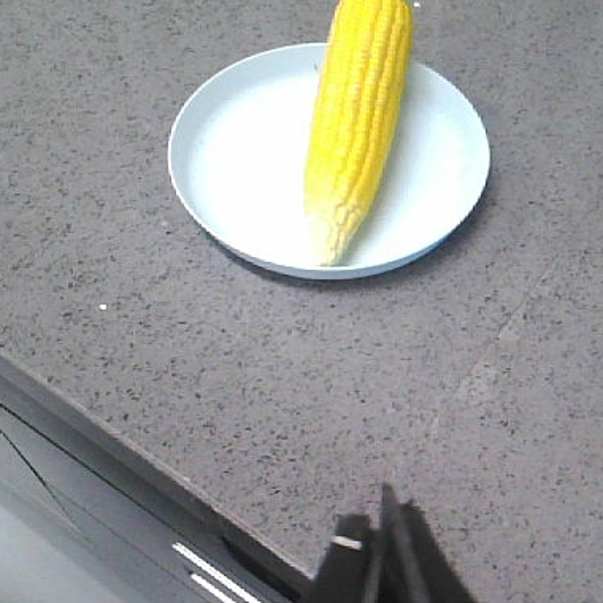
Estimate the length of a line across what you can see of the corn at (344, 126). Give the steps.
Actual size ≈ 4.5 cm
Edge pixels: (313, 120), (392, 136)
Size in pixels = √((392 − 313)² + (136 − 120)²) = 81 px
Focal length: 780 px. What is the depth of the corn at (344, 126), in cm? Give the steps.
Distance = focal length × actual size ÷ size in pixels = 780 × 4.5 ÷ 81 = 43.3 cm
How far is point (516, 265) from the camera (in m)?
0.435
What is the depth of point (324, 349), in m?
0.402
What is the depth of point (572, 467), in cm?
37.1
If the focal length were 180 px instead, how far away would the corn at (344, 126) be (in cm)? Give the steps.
Distance = focal length × actual size ÷ size in pixels = 180 × 4.5 ÷ 81 = 10.0 cm
